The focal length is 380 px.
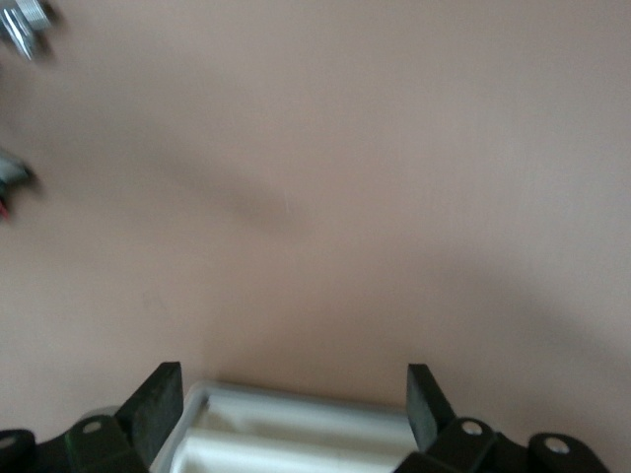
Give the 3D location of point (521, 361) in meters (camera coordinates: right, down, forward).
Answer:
(0.205, 0.122, 0.384)

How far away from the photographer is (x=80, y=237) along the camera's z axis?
37.3 centimetres

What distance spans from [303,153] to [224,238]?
0.364 ft

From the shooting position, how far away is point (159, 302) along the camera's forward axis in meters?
0.39

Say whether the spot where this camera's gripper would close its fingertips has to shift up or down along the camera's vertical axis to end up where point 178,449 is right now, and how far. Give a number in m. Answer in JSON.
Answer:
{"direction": "down", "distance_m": 0.113}

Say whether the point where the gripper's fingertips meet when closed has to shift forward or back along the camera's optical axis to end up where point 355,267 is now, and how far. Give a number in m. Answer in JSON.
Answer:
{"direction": "forward", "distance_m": 0.201}

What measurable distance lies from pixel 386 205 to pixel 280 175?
10.0cm

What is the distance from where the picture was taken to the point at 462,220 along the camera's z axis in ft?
1.14

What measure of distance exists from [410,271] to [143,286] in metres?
0.27

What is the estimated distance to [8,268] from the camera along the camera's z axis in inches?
15.24

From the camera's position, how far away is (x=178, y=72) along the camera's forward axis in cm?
32.3

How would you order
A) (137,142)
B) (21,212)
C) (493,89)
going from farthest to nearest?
(21,212), (137,142), (493,89)

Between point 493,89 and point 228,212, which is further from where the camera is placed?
point 228,212

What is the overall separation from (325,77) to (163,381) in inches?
10.58

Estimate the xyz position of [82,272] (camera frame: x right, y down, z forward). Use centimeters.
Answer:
(-23.9, 3.2, 38.4)

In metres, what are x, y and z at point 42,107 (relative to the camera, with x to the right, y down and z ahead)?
(-0.246, -0.118, 0.337)

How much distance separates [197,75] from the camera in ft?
1.06

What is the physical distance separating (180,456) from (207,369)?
107mm

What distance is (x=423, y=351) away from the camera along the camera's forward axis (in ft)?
1.27

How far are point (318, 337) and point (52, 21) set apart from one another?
36.6cm

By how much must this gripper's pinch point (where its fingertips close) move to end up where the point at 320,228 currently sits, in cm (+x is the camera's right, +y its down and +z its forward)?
(1.2, -7.4, 19.2)

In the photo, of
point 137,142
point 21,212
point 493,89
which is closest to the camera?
point 493,89

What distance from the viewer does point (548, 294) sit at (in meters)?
0.36

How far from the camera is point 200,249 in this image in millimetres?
369

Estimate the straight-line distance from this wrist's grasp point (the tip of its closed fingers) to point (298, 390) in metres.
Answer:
0.27

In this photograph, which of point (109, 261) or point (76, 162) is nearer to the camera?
point (76, 162)

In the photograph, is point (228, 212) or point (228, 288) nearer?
point (228, 212)
